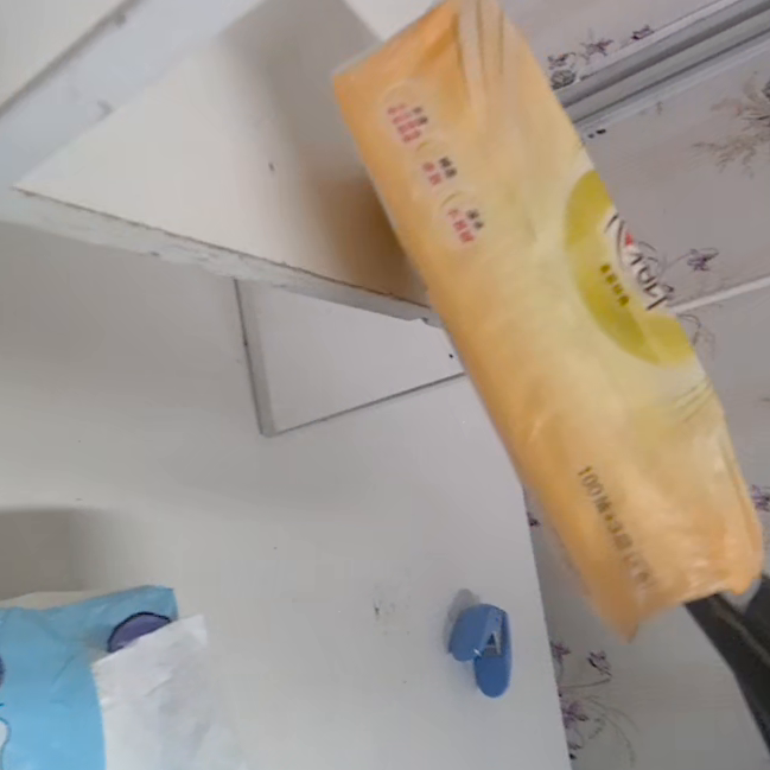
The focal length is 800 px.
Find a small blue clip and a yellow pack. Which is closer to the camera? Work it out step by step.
Small blue clip: at (482, 627), depth ≈ 55.7 cm
Yellow pack: at (514, 236), depth ≈ 15.6 cm
Compare the depths: 15.6 < 55.7
Closer: yellow pack
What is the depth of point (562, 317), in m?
0.156
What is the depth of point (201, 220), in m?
0.171
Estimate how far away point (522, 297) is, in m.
0.156
